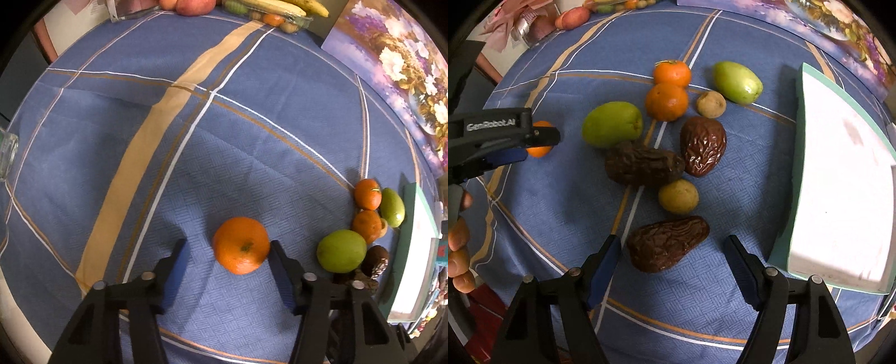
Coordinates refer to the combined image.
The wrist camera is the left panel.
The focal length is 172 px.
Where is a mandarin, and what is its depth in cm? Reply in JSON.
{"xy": [241, 245], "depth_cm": 9.8}
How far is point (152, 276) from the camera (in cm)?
7.5
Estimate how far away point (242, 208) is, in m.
0.130
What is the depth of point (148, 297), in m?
0.063
